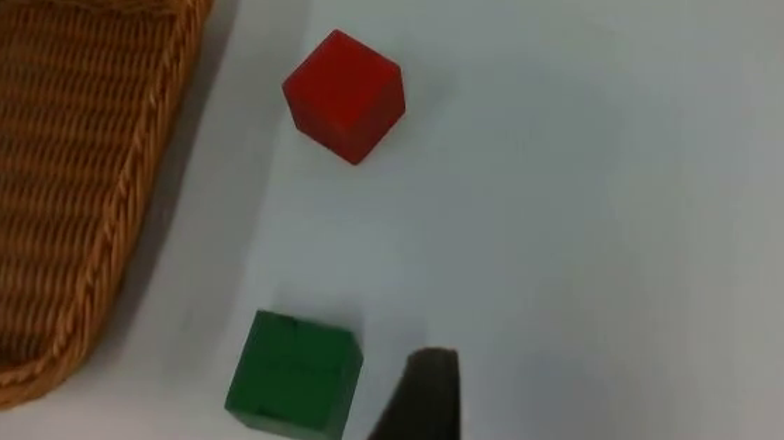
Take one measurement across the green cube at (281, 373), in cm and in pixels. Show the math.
Physical size ≈ 6.1 cm
Opposite edges: (240, 362), (354, 393)
Size in pixels = sqrt((354 - 240)^2 + (393 - 362)^2) = 118 px
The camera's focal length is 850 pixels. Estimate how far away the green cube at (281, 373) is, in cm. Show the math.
Distance = focal length * physical size / size in pixels = 850 * 6.1 / 118 = 43.9 cm
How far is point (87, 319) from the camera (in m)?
0.408
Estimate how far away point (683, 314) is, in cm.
46.7
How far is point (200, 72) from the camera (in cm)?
55.3
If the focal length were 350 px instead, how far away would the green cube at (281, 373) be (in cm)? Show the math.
Distance = focal length * physical size / size in pixels = 350 * 6.1 / 118 = 18.1 cm
